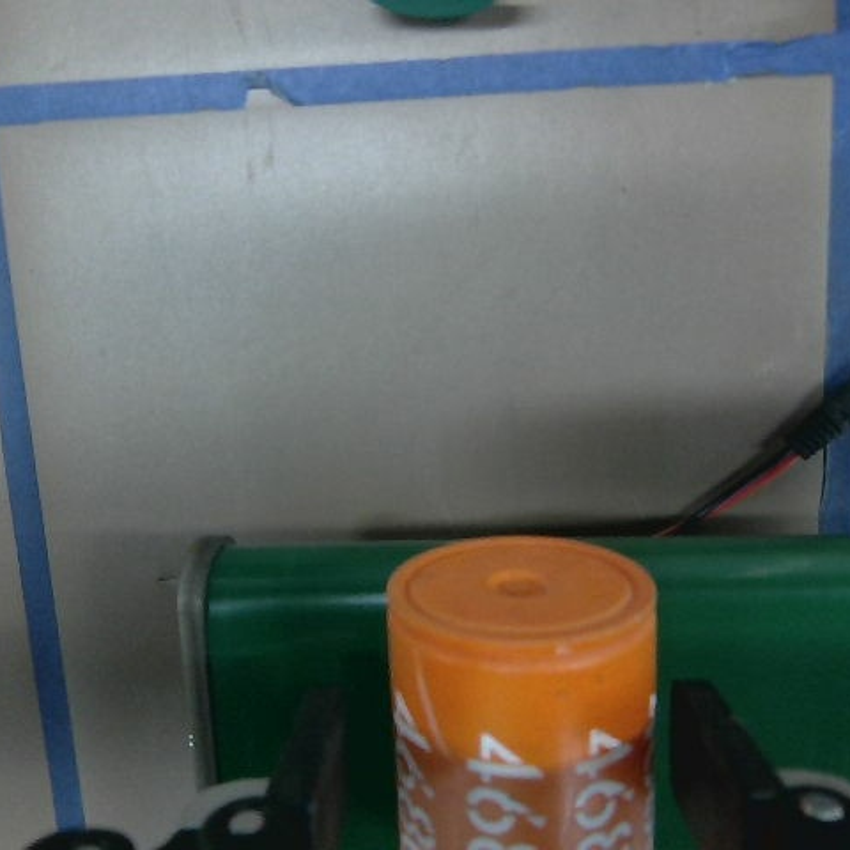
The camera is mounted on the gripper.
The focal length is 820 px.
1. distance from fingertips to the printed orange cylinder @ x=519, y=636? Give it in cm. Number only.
4.3
